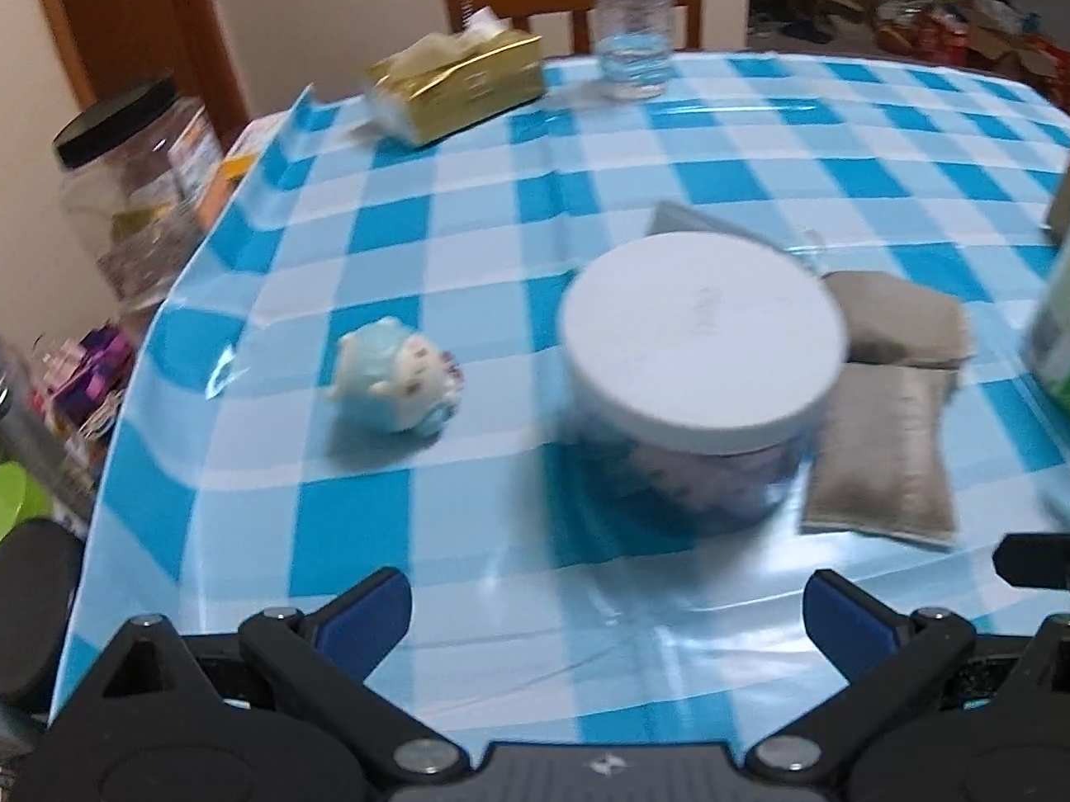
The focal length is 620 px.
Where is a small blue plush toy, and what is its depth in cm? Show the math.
Location: (395, 383)
Endpoints: (388, 434), (407, 326)
Span in pixels = sqrt((407 - 388)^2 + (434 - 326)^2) = 110 px
True span: about 4.6 cm
Distance from the camera = focal length * true span / span in pixels = 620 * 4.6 / 110 = 25.9 cm
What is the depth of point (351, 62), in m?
1.67
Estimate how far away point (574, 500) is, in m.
0.24
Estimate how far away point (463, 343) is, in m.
0.30
